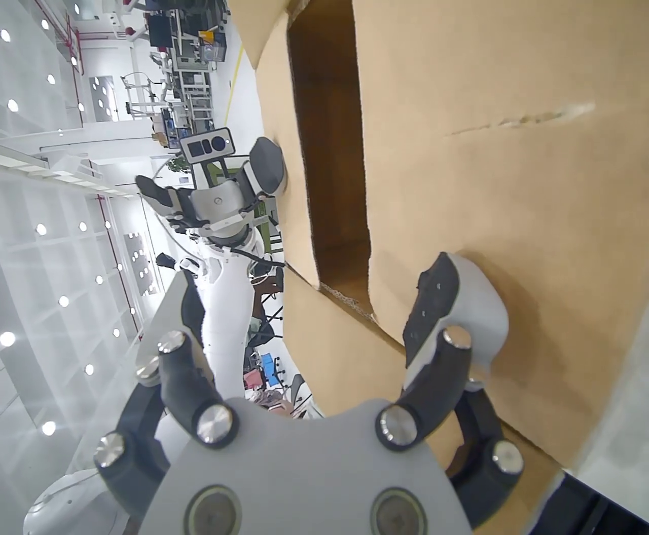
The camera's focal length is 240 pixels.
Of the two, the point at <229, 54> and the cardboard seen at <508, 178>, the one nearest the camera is the cardboard seen at <508, 178>.
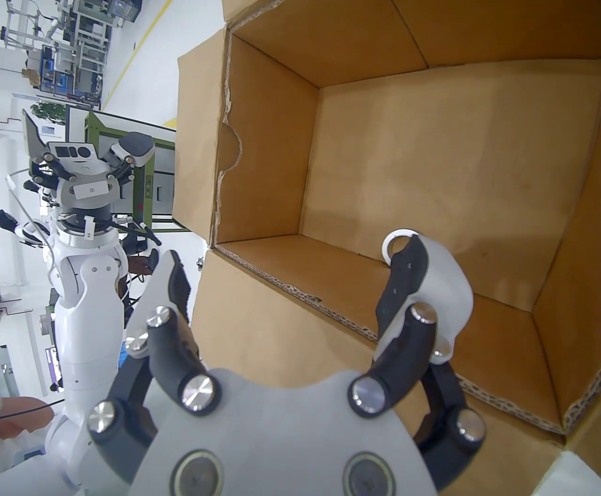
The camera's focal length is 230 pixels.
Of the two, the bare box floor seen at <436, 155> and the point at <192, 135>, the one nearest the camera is the bare box floor seen at <436, 155>.
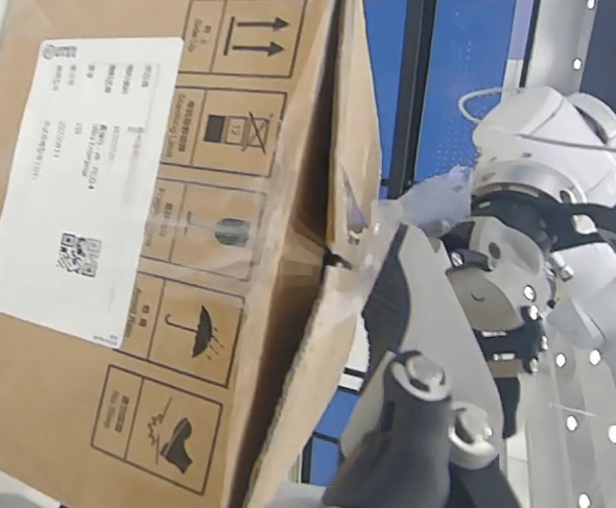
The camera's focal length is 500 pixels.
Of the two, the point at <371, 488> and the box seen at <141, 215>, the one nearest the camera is the point at <371, 488>.
